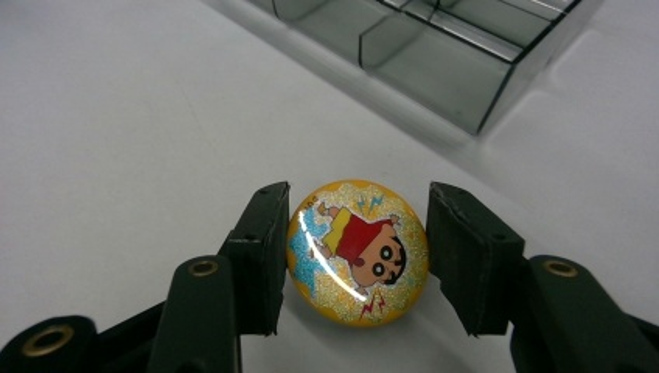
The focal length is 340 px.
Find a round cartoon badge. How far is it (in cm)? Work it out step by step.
Position in the image: (358, 244)
Opposite edges: (357, 181), (357, 325)
Size in pixels = 325 − 181 = 144 px
Actual size ≈ 3.7 cm
Distance = focal length × actual size / size in pixels = 340 × 3.7 / 144 = 8.7 cm
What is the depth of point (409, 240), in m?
0.087
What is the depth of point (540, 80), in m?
0.160
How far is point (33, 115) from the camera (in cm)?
16.1
